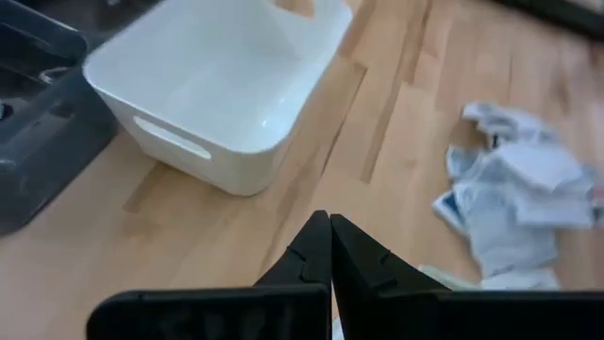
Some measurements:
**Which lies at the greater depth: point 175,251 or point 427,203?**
point 427,203

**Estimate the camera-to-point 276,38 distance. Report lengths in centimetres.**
33.2

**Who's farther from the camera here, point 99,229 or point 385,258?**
point 99,229

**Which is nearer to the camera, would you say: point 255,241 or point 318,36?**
point 255,241

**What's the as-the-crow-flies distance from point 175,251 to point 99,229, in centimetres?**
5.8

